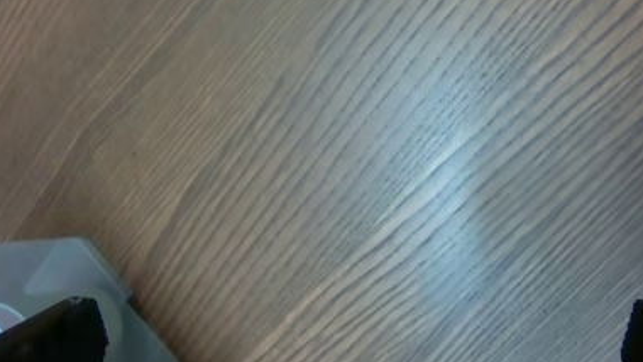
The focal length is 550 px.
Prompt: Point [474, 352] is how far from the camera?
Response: Its depth is about 35.2 cm.

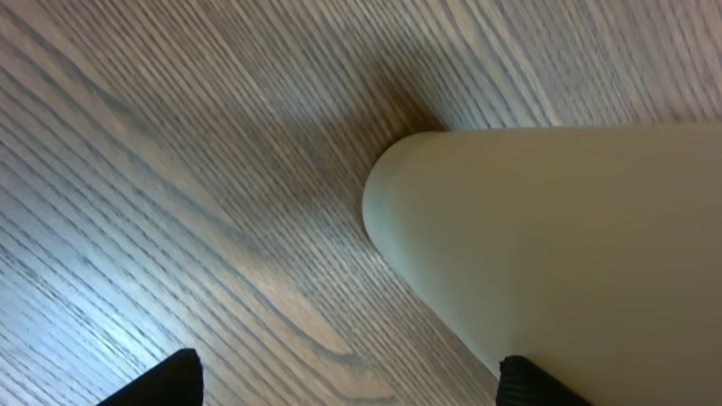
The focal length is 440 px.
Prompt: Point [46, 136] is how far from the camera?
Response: Its depth is about 18.1 cm.

